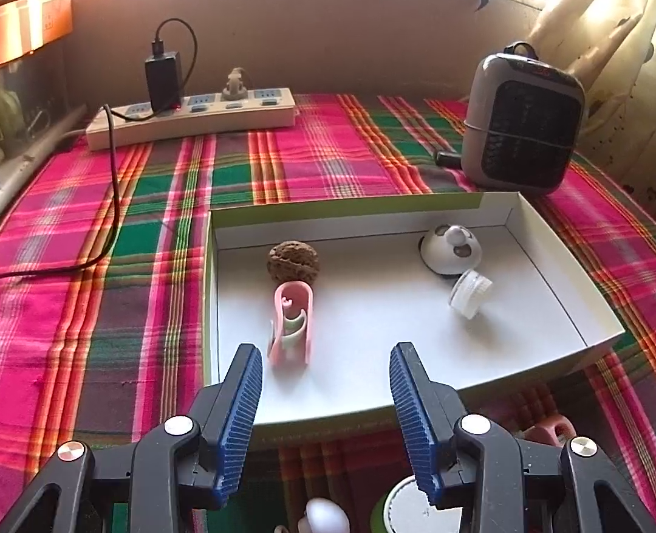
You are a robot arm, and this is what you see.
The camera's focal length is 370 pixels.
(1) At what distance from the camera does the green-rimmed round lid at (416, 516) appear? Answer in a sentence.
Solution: The green-rimmed round lid at (416, 516) sits about 116 mm away.
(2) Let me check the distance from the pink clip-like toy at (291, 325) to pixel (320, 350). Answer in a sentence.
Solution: I get 21 mm.
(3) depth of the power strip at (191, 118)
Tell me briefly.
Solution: Depth: 375 mm.
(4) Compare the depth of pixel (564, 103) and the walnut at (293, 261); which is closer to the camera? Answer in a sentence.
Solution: That's the walnut at (293, 261).
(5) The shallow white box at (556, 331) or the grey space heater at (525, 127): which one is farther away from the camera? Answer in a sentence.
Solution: The farther one is the grey space heater.
